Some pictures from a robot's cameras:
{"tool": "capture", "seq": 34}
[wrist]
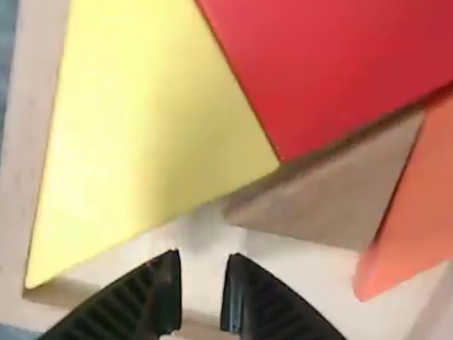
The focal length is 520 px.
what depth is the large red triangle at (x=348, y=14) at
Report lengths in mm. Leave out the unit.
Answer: 111
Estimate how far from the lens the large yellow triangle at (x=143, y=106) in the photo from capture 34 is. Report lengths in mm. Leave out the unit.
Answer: 118
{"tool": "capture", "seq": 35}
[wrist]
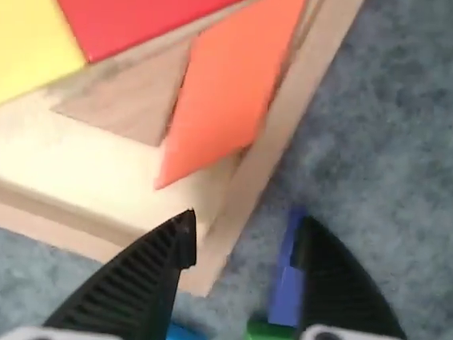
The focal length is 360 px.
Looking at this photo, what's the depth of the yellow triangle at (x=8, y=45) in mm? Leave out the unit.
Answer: 96
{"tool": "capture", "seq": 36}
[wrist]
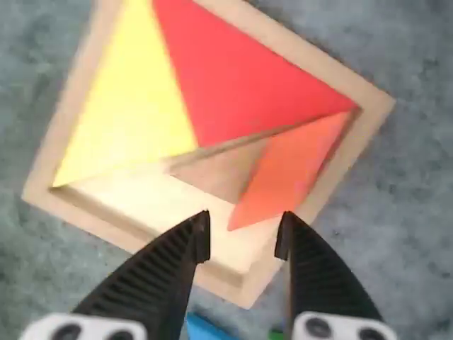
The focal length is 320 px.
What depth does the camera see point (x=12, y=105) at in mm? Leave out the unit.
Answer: 151
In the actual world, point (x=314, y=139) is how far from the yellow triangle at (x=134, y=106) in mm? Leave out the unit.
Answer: 80
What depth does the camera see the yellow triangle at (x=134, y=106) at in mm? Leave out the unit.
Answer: 139
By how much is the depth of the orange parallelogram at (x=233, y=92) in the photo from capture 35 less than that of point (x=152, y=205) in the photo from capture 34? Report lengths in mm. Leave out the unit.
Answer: 23
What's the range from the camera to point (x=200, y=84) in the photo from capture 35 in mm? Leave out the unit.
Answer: 104
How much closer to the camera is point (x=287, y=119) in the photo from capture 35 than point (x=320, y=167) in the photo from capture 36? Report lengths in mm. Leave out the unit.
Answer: 37
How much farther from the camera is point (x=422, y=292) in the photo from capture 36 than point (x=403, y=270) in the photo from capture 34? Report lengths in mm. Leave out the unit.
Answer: 37
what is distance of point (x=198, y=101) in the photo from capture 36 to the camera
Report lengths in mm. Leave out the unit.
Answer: 138
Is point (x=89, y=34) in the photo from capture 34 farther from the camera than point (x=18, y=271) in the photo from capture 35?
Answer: Nope
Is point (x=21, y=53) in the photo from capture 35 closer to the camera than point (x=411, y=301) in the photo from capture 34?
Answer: Yep
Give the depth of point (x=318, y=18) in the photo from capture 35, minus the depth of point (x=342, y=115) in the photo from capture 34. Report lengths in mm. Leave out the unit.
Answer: -21
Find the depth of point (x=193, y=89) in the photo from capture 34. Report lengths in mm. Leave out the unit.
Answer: 116
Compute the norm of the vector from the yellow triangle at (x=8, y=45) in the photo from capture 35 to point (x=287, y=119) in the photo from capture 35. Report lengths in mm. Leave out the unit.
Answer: 81
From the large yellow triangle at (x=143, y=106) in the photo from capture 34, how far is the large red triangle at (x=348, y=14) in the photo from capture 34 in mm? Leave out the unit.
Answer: 48
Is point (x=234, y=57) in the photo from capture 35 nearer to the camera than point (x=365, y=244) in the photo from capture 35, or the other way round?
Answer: point (x=234, y=57) in the photo from capture 35
